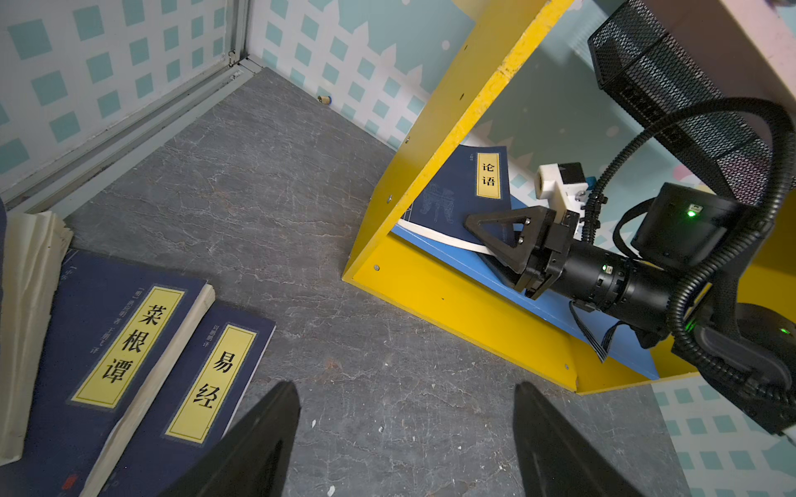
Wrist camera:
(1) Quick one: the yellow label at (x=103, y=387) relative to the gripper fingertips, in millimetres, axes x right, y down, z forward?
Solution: (-232, 56, 121)
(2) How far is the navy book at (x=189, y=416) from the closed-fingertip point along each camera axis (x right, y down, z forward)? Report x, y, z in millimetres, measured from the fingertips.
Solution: (-186, 93, 148)
